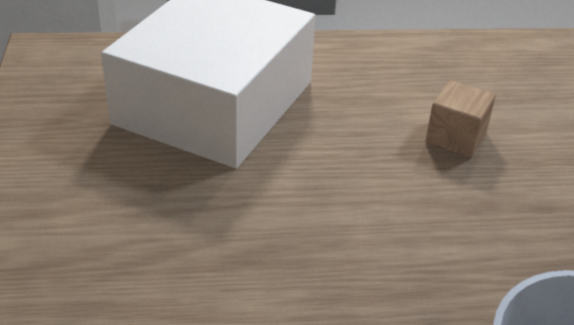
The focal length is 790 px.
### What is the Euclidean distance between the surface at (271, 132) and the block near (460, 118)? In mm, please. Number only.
139

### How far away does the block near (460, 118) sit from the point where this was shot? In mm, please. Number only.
561

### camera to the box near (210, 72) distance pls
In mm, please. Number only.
537

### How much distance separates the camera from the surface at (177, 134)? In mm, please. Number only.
565

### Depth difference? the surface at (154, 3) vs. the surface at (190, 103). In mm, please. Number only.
2070

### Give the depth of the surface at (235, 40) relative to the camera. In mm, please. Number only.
570

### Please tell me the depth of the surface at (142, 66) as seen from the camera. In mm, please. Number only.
541

